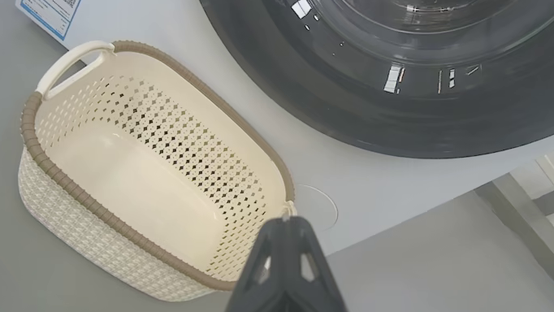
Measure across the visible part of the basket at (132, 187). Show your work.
Real size ≈ 23.3 cm
Edge pixels: (80, 253), (210, 91)
Size in pixels = √((210 - 80)² + (253 - 91)²) = 208 px
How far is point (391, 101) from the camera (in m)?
0.411
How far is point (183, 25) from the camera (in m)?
0.451
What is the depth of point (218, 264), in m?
0.492
